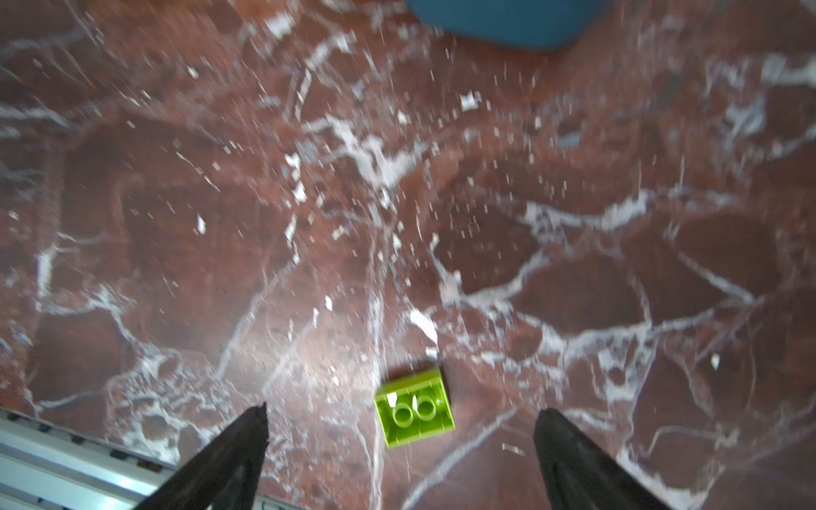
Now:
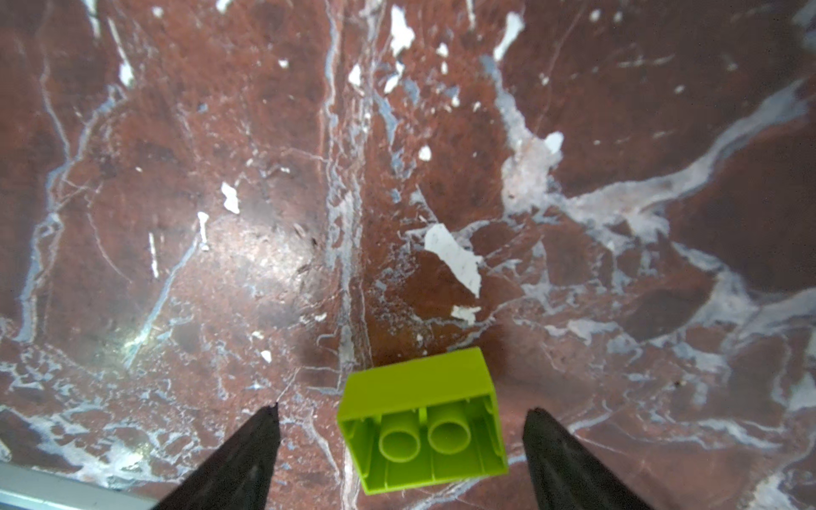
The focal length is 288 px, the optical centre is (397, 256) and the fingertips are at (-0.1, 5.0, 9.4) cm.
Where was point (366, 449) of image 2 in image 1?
[388, 419]
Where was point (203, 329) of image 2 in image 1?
[306, 367]
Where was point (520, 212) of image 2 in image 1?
[449, 304]
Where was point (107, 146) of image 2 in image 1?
[282, 284]
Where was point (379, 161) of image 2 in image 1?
[390, 286]
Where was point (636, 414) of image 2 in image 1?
[529, 408]
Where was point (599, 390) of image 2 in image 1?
[506, 394]
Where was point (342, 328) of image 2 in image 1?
[374, 363]
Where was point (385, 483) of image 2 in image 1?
[396, 439]
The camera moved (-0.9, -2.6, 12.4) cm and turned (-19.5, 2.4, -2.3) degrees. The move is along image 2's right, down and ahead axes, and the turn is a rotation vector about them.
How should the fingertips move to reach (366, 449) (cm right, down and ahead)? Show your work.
Same point in image 1: (388, 419)
Lens distortion: small
Corrected for the turn = (388, 419) rotated by (19.5, -2.4, 2.3) degrees = (374, 306)
Shift in y = 306 - 449 = -143 px
Pixels from centre = 306 - 256 = 50 px
Depth = (focal length × move down - pixels from centre × move ahead) / shift = (288 × (-2.6) - 50 × 12.4) / (-143) = (-748.8 - 620) / (-143) = -1368.8 / (-143) = 9.6 cm
Right of the camera ≈ -1.0 cm
Down from the camera ≈ 6.0 cm
From the fingertips = (right, down, depth) - fingertips = (-1.0, 6.0, 9.6) - (-0.1, 5.0, 9.4) = (-0.9, 1.0, 0.2) cm
Would closing now pinch that exact spot? yes
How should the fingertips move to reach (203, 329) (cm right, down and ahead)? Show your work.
Same point in image 1: (306, 367)
Lens distortion: small
Corrected for the turn = (306, 367) rotated by (19.5, -2.4, 2.3) degrees = (297, 261)
Shift in x = 297 - 203 = 94 px
Pixels from centre = 297 - 397 = -100 px
Depth = (focal length × move right - pixels from centre × move ahead) / shift = (288 × (-0.9) - (-100) × 12.4) / 94 = (-259.2 - (-1240)) / 94 = 980.8 / 94 = 10.4 cm
Right of the camera = (x - centre x) × depth / focal length = (203 - 397) × 10.4 / 288 = -7.0 cm
Down from the camera = (y - centre y) × depth / focal length = (329 - 256) × 10.4 / 288 = 2.6 cm
From the fingertips = (right, down, depth) - fingertips = (-7.0, 2.6, 10.4) - (-0.1, 5.0, 9.4) = (-6.9, -2.4, 1.0) cm
Would closing now pinch that exact spot? no
